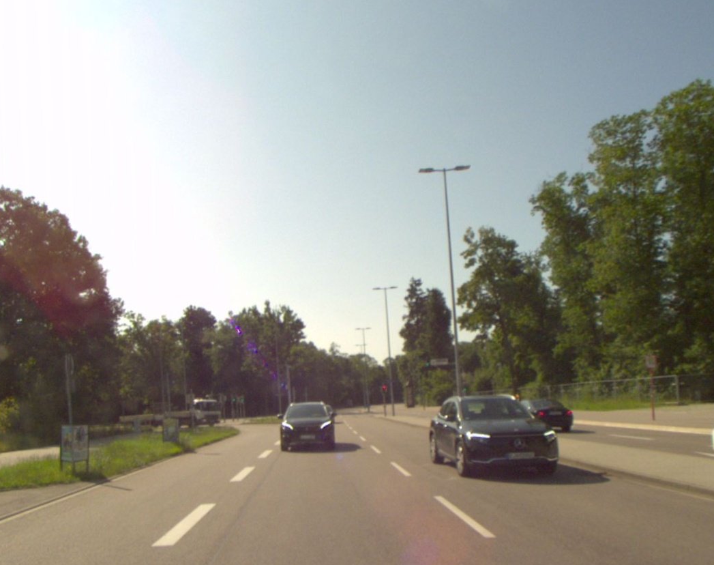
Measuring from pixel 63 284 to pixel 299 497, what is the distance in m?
42.1

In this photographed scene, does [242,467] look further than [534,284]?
No

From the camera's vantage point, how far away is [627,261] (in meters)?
50.1

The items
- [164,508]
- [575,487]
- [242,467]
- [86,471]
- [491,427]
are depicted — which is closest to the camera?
[164,508]

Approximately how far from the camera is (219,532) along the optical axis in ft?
25.2

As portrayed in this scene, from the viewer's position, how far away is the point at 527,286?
70.3m

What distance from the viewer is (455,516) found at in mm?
8448

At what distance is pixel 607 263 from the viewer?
5014cm

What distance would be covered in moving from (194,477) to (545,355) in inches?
2312

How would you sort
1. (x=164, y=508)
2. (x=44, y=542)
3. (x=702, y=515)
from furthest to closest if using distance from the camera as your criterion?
(x=164, y=508) → (x=702, y=515) → (x=44, y=542)

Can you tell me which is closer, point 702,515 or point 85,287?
point 702,515

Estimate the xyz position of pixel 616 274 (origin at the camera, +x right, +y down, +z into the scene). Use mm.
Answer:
(19972, -105, 51431)

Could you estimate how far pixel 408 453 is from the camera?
60.0 ft

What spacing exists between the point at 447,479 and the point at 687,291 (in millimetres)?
39757

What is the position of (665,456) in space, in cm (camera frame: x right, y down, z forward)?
(726, 418, 1486)

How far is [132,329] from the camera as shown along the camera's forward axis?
76.5 metres

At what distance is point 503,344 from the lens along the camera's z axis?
79918 mm

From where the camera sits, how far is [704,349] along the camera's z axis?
43.3 metres

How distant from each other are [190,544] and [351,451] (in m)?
13.0

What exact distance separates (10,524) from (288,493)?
4862 mm

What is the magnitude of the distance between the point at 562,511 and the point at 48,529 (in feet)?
24.5

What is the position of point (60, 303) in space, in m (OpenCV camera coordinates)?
(-23.41, 1.74, 47.59)

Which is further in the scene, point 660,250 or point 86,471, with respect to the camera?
point 660,250
